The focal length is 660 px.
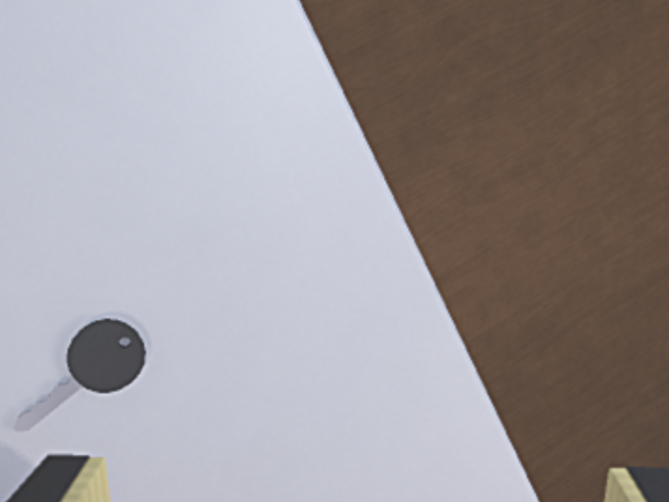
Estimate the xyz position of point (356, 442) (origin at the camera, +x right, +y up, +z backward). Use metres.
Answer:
(0.010, -0.083, -0.286)

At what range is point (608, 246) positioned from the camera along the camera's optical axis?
1261 mm

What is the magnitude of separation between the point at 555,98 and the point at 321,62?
103.3 centimetres

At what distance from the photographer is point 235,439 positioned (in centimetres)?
27.1

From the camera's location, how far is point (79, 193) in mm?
242

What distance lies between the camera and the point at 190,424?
0.265 metres

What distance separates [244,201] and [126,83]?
0.061 metres

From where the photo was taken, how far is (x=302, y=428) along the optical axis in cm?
27.9

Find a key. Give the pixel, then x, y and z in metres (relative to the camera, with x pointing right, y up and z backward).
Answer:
[92, 366], at (-0.090, -0.043, -0.249)

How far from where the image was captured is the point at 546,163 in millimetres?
1200

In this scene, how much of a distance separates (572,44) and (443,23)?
257 millimetres

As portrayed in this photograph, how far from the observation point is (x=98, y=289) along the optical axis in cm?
24.9

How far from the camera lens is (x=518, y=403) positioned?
1.256 metres

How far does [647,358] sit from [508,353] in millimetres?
319

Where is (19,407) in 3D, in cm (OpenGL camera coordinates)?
(-11.5, -5.7, -24.7)
